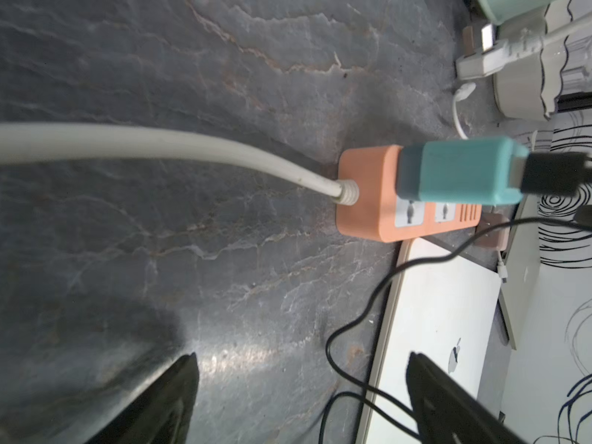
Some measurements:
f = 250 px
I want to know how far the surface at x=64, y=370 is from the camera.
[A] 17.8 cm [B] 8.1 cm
[B]
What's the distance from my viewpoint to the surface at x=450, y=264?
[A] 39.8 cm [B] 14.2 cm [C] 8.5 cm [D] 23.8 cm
[D]
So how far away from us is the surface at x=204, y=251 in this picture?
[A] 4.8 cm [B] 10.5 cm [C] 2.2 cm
[B]
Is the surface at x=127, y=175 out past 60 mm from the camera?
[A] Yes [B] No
[A]
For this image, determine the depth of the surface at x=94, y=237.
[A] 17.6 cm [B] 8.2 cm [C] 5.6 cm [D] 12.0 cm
[B]
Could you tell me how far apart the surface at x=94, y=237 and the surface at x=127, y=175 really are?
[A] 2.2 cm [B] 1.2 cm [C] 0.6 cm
[A]
